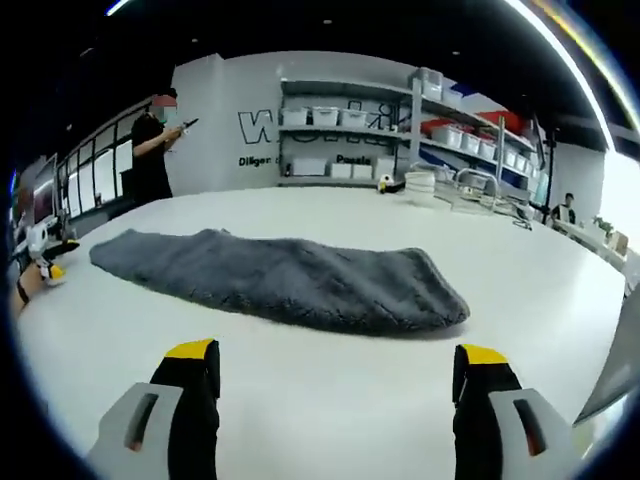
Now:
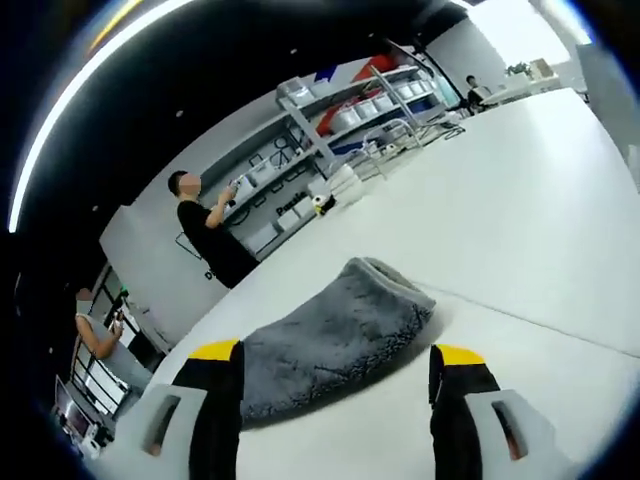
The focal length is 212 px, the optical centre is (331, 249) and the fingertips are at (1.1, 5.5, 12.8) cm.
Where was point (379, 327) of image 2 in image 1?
[432, 305]
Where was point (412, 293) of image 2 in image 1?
[459, 299]
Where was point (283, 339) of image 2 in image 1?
[336, 263]
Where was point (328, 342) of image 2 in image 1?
[381, 290]
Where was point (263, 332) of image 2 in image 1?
[312, 246]
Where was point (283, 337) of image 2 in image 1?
[336, 262]
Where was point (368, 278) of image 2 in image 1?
[429, 270]
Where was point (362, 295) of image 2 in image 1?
[416, 277]
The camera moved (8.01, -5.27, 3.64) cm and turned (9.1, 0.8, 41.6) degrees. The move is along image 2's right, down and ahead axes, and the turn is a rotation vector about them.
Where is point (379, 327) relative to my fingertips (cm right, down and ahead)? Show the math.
Match in image 1: (432, 305)
Lens distortion: too large to triangulate
Estimated depth ≈ 14.2 cm
Right of the camera ≈ 3.4 cm
Down from the camera ≈ 5.6 cm
Offset = (right, down, depth) - fingertips = (3.4, 5.6, 14.2) - (1.1, 5.5, 12.8) = (2.3, 0.1, 1.4) cm
Between the fingers? maybe
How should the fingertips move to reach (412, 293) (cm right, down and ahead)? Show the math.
Match in image 1: (459, 299)
Lens distortion: too large to triangulate
Estimated depth ≈ 14.1 cm
Right of the camera ≈ 5.7 cm
Down from the camera ≈ 3.1 cm
Offset = (right, down, depth) - fingertips = (5.7, 3.1, 14.1) - (1.1, 5.5, 12.8) = (4.6, -2.4, 1.3) cm
Between the fingers? no
